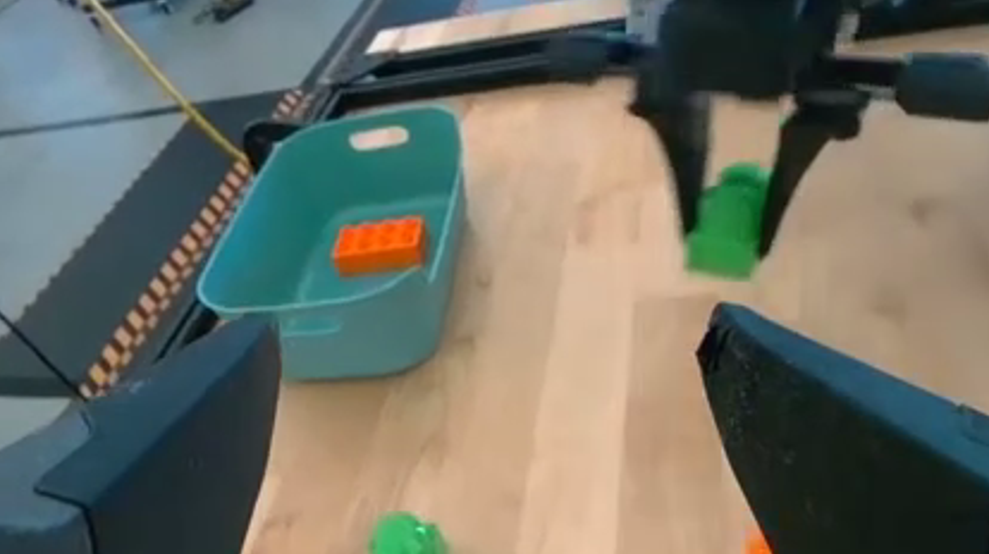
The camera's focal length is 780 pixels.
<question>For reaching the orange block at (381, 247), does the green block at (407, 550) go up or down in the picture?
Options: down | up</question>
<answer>up</answer>
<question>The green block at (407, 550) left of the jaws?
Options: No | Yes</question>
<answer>Yes</answer>
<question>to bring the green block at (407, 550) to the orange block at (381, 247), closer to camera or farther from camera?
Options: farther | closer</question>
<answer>farther</answer>
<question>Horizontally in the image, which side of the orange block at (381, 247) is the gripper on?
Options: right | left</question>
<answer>right</answer>
